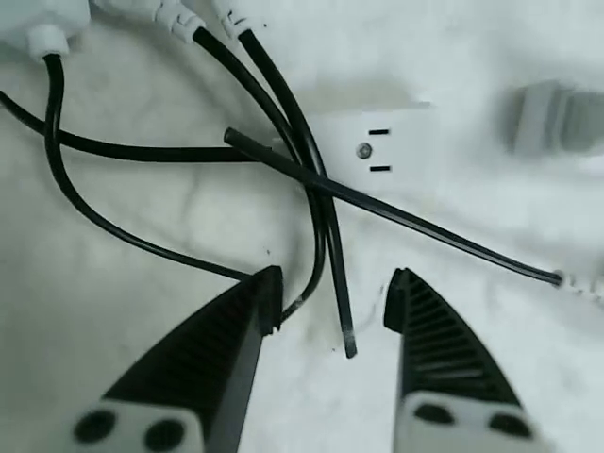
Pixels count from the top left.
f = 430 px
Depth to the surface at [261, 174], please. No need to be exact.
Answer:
16 cm from the camera.
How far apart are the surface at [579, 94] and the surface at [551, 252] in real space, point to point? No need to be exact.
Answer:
It comes to 7 cm.
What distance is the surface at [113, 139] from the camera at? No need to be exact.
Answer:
16 cm from the camera.
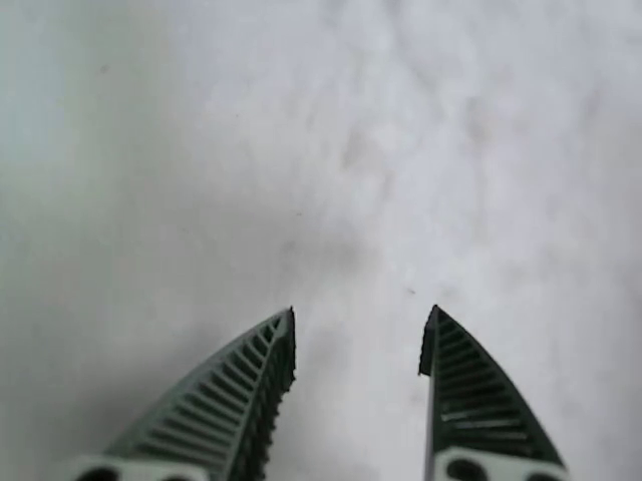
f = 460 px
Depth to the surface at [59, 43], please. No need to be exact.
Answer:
15 cm from the camera.
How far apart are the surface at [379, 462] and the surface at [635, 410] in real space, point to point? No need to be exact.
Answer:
It comes to 8 cm.
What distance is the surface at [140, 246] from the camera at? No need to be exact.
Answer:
15 cm from the camera.
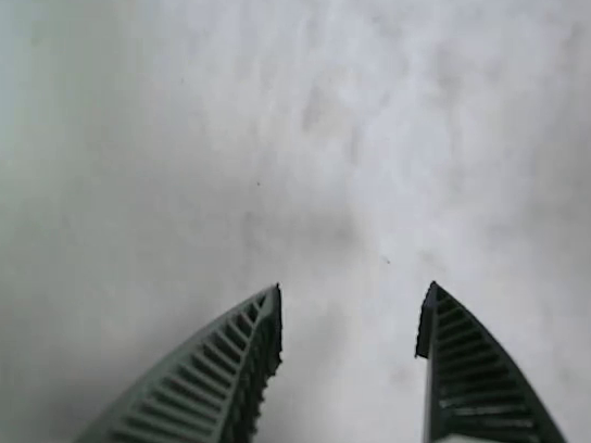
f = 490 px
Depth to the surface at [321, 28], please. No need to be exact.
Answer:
13 cm from the camera.
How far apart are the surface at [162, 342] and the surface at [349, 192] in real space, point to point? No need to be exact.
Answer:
It comes to 7 cm.
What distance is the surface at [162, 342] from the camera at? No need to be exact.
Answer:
15 cm from the camera.
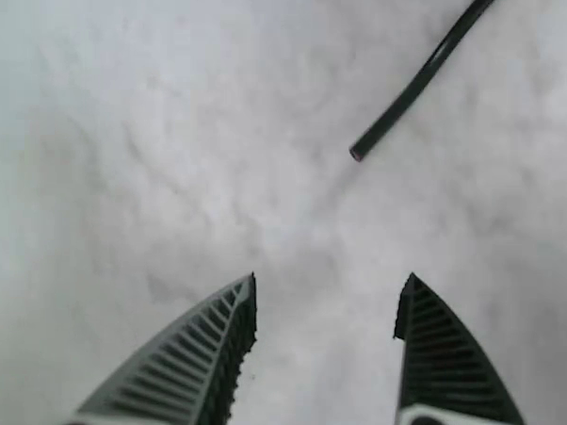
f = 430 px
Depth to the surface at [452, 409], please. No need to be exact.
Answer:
8 cm from the camera.
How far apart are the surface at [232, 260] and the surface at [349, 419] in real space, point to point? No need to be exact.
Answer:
It comes to 6 cm.
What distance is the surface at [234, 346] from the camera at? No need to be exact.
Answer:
11 cm from the camera.
